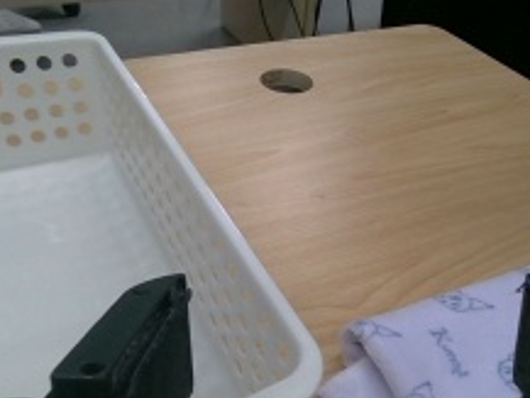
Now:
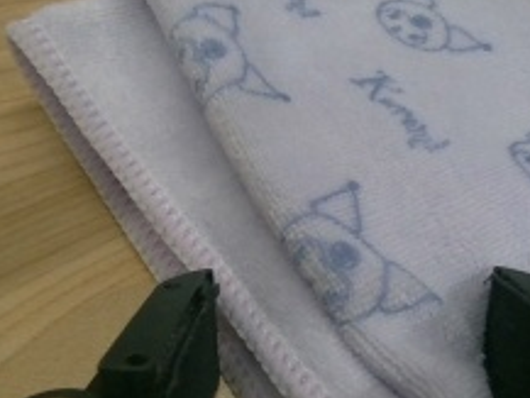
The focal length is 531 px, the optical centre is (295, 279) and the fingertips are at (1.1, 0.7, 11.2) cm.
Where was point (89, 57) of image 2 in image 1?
out of view
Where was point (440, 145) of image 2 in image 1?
out of view
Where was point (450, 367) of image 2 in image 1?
out of view
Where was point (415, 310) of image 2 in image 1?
out of view
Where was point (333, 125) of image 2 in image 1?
out of view
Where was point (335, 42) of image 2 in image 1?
[479, 393]
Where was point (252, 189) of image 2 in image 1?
out of view
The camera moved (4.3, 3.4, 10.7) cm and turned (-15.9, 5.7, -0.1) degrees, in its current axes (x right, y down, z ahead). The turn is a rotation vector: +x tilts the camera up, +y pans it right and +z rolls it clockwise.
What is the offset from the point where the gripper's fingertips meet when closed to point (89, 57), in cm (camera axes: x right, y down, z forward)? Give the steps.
Same point in image 1: out of view, so can't triangulate
Depth ~ 10.4 cm
Right of the camera = (x - centre x) * depth / focal length = (89 - 295) * 10.4 / 531 = -4.0 cm
Down from the camera = (y - centre y) * depth / focal length = (57 - 279) * 10.4 / 531 = -4.3 cm
Offset = (right, down, depth) - fingertips = (-4.0, -4.3, 10.4) - (1.1, 0.7, 11.2) = (-5.1, -5.0, -0.8) cm
If I closed now, would that point be between the fingertips? no
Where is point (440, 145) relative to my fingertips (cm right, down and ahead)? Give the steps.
Same point in image 1: out of view, so can't triangulate
Depth ~ 10.3 cm
Right of the camera = (x - centre x) * depth / focal length = (440 - 295) * 10.3 / 531 = 2.8 cm
Down from the camera = (y - centre y) * depth / focal length = (145 - 279) * 10.3 / 531 = -2.6 cm
Offset = (right, down, depth) - fingertips = (2.8, -2.6, 10.3) - (1.1, 0.7, 11.2) = (1.7, -3.3, -0.9) cm
If I closed now, would that point be between the fingertips? no
